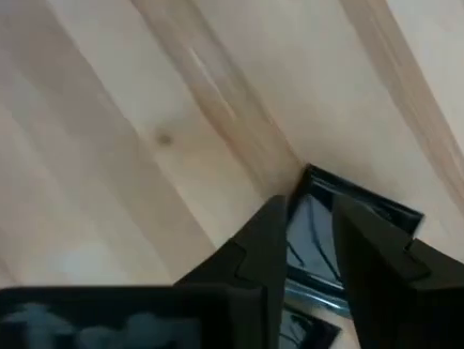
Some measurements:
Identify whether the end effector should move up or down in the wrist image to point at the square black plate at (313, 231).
down
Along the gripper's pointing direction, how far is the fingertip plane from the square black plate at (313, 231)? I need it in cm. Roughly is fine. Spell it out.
five centimetres
